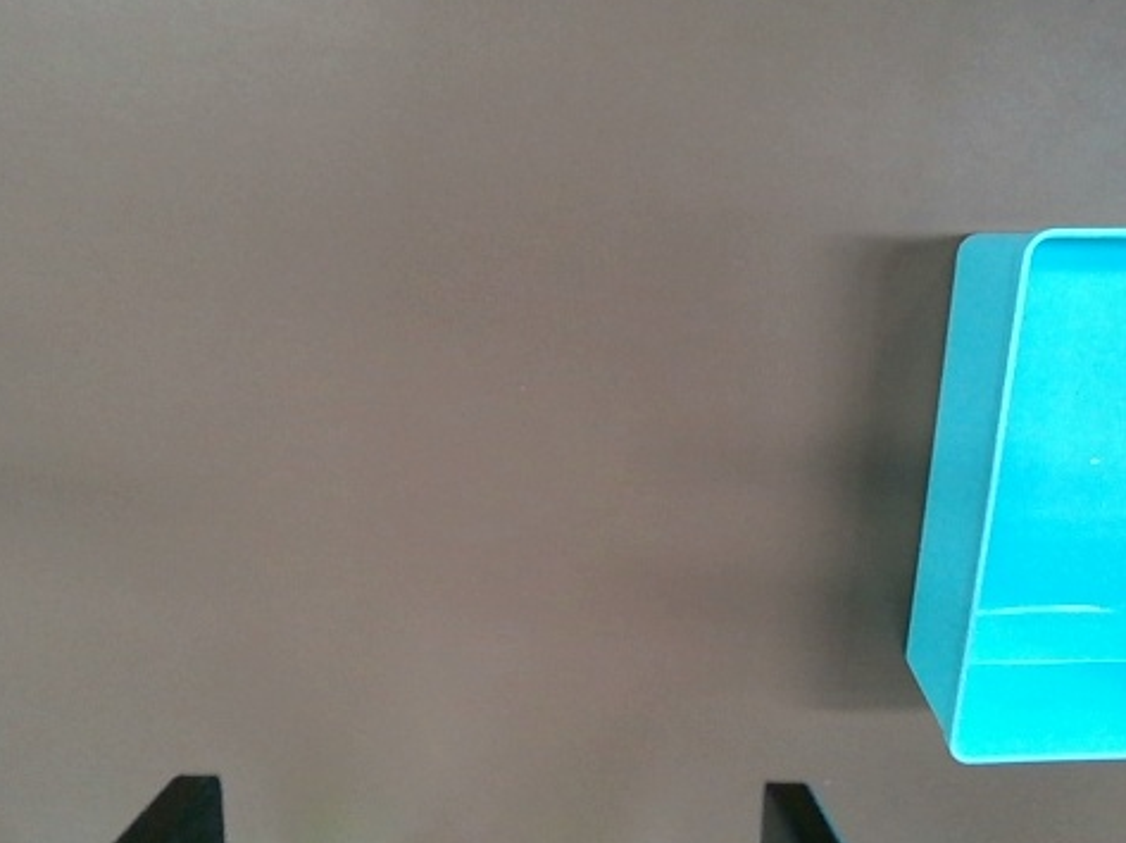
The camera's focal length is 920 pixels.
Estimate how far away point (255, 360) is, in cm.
58.0
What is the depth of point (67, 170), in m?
0.542
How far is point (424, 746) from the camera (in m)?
0.671
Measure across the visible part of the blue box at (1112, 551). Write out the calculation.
True span ~ 32.6 cm
Edge pixels: (1112, 232), (1112, 758)
Span in pixels = 758 - 232 = 526 px
